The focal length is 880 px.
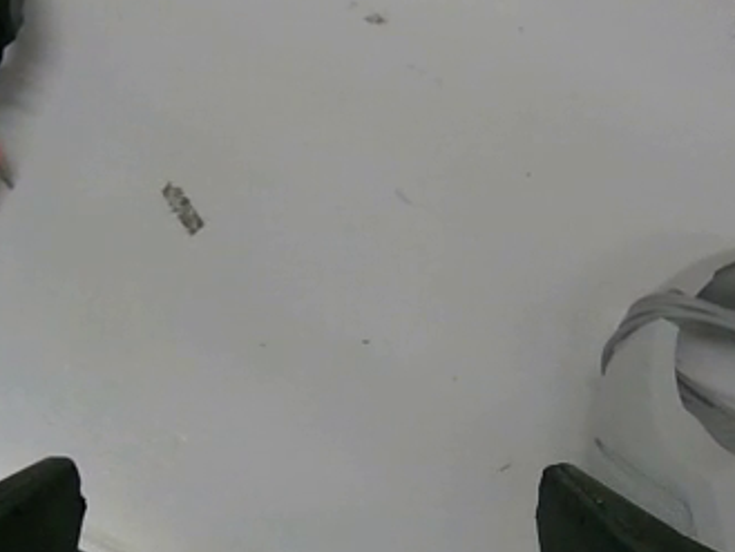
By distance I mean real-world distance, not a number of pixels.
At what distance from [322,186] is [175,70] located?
105mm

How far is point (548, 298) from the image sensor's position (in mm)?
458

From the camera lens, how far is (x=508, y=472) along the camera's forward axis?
41.2cm

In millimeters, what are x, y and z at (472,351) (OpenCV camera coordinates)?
(52, 38, 437)

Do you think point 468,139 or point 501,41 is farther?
point 501,41

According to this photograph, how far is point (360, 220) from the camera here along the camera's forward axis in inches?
18.14

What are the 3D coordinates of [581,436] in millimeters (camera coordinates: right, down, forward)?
(105, 79, 426)

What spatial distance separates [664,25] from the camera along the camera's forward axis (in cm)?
55.7

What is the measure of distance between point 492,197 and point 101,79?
218 millimetres

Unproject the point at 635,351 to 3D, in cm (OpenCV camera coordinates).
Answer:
(11.6, 3.3, 38.2)

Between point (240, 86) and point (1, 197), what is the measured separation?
0.14 m

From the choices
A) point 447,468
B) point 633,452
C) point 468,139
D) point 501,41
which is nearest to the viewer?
point 633,452

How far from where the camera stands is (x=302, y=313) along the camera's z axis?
0.43m

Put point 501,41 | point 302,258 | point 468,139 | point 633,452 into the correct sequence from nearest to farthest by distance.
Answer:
1. point 633,452
2. point 302,258
3. point 468,139
4. point 501,41

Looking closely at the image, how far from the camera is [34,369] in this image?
397mm

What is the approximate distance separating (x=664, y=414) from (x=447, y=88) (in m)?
0.23

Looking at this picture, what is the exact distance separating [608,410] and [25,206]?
0.29 m

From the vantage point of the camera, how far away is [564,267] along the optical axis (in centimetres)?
46.8

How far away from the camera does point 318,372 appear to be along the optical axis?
1.374ft

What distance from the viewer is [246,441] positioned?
39.8 centimetres

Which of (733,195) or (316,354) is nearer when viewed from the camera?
(316,354)

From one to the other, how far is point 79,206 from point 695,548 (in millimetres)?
390

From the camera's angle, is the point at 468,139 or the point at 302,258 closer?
the point at 302,258
